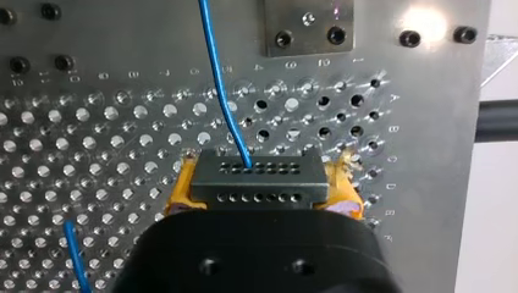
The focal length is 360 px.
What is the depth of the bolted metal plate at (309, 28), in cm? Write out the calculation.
Real size ≈ 5.0 cm
Opposite edges: (265, 28), (352, 28)
Size in the image = 352 - 265 = 87 px
Distance from the camera = focal length × real size / size in the image = 360 × 5.0 / 87 = 20.7 cm
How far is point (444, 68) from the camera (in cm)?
21.7
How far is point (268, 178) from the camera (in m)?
0.114
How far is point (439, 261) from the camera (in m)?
0.262
